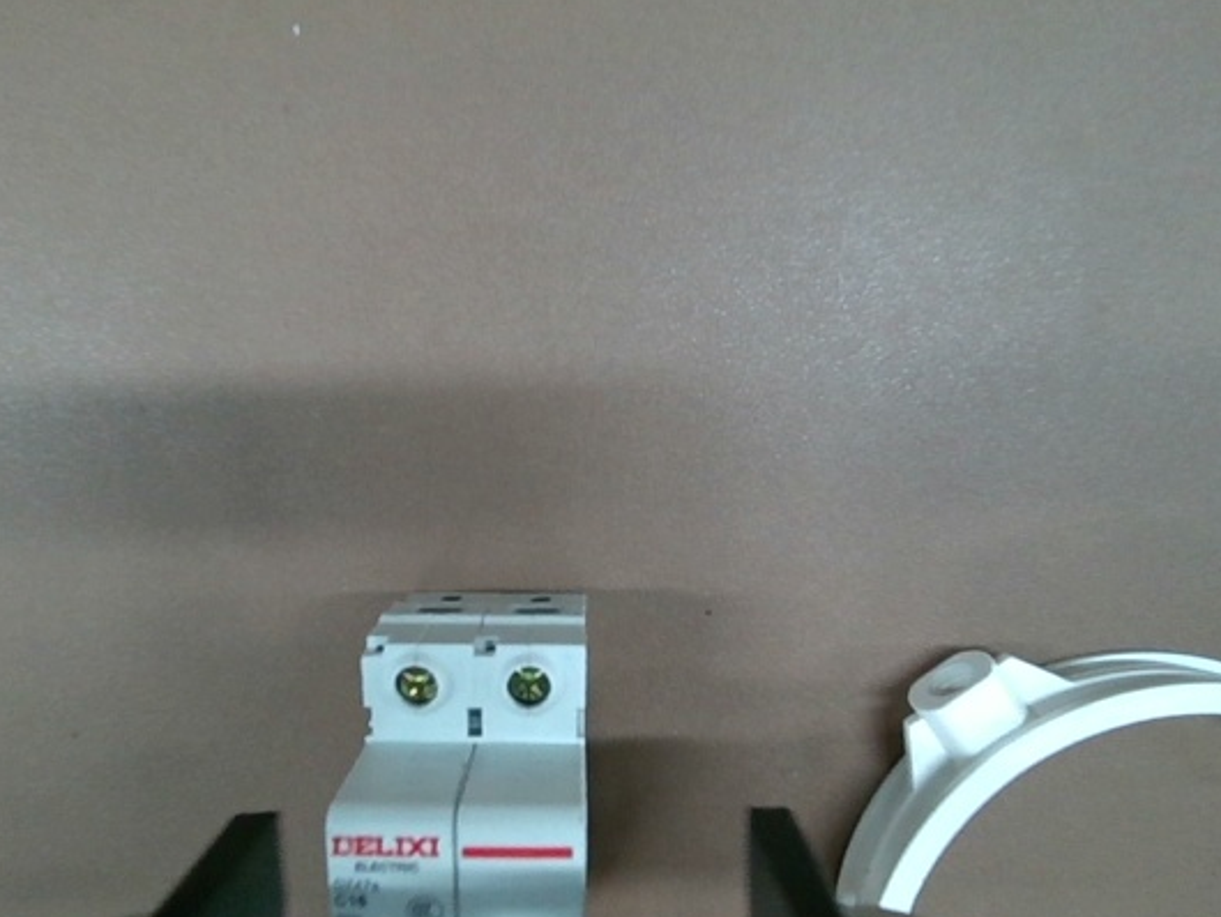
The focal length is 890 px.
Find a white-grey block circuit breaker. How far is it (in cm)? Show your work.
Position in the image: (464, 878)
Opposite edges: (325, 825), (586, 825)
Apparent size = 586 - 325 = 261 px
Physical size ≈ 3.5 cm
Depth = focal length * physical size / apparent size = 890 * 3.5 / 261 = 11.9 cm
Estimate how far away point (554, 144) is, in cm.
16.4
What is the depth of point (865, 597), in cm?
17.7
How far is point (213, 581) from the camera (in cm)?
17.8
